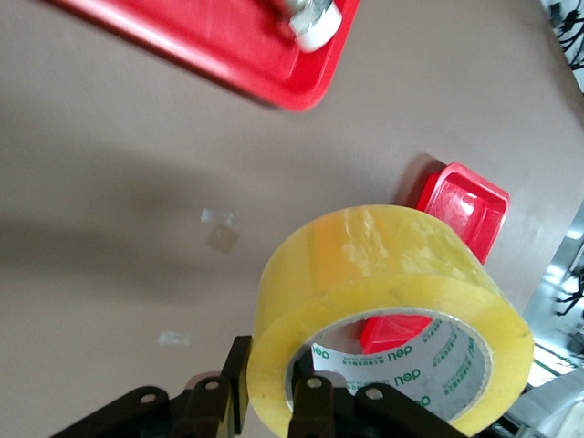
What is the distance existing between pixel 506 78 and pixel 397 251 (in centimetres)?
57.0

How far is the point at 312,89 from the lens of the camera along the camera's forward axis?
318mm

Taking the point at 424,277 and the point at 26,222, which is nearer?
the point at 424,277

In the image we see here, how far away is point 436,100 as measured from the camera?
467 millimetres

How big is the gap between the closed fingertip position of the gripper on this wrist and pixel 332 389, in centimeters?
5.4

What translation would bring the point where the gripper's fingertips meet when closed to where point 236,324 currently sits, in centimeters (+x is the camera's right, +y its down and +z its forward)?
(-5.5, 5.2, 23.5)

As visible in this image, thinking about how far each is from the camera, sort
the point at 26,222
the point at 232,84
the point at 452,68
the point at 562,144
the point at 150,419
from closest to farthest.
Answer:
the point at 150,419, the point at 26,222, the point at 232,84, the point at 452,68, the point at 562,144

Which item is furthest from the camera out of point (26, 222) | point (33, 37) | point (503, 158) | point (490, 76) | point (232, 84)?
point (503, 158)

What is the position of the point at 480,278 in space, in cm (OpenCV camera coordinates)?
(6.4, 1.9, 12.1)

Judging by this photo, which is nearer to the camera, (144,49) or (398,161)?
(144,49)

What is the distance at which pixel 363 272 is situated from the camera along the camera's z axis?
115 millimetres

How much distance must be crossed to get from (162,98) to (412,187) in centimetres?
35.8

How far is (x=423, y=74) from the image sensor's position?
1.427 feet

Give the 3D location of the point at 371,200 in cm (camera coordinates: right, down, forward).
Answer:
(10.0, -3.0, 46.0)

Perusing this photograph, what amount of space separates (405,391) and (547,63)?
68.0 centimetres

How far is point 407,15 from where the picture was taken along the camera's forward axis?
38.8 centimetres

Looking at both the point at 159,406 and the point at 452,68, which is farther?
the point at 452,68

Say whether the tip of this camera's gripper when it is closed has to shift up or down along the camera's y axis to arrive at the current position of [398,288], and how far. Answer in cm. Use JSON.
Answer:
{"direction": "up", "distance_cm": 4.1}

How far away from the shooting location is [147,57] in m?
0.26

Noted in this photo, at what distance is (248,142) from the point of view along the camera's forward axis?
32.9 cm

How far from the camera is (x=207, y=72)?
285mm

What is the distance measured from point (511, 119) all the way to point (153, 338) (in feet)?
2.09

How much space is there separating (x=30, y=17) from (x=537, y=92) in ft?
2.38

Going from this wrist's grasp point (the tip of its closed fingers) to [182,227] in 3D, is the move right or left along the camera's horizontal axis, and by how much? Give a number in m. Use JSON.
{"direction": "left", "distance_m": 0.092}

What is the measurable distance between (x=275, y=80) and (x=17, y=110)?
19.1 cm

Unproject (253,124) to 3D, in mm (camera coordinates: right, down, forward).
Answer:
(-38, -90, 325)

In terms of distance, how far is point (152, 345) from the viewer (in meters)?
0.34
